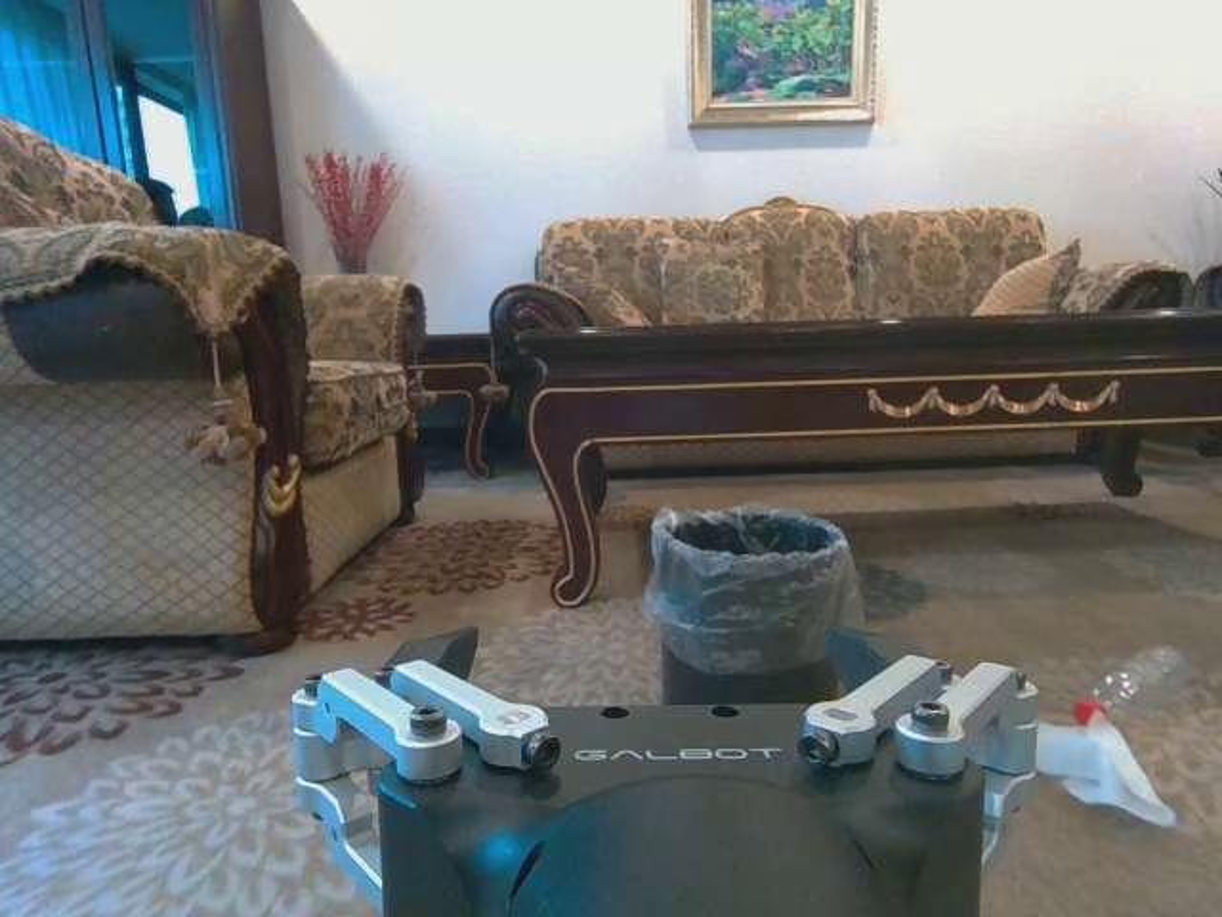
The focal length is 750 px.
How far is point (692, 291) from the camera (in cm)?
288.1
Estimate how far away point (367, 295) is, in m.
1.93
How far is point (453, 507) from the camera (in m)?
2.24
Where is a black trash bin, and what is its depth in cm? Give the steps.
Location: (753, 583)
Edge pixels: (646, 607), (860, 602)
Size in pixels = √((860 − 646)² + (607 − 602)²) = 214 px
Real size ≈ 24.6 cm
Distance from the camera = focal length × real size ÷ size in pixels = 750 × 24.6 ÷ 214 = 86.2 cm
